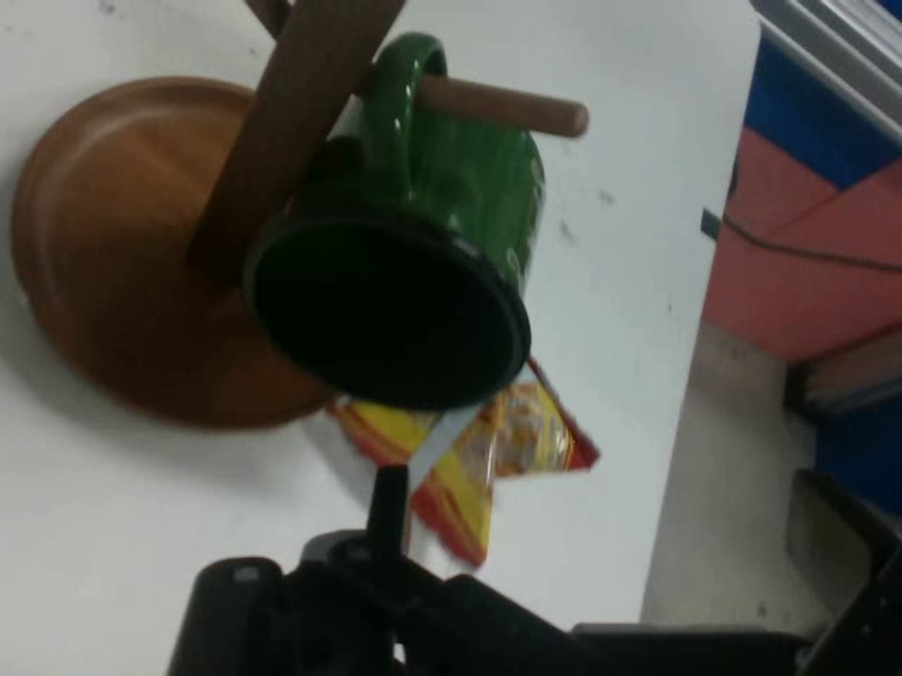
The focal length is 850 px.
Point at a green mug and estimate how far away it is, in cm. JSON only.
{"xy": [384, 280], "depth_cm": 29.5}
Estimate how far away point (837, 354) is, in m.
1.244
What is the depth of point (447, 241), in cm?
23.1
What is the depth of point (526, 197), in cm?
26.8
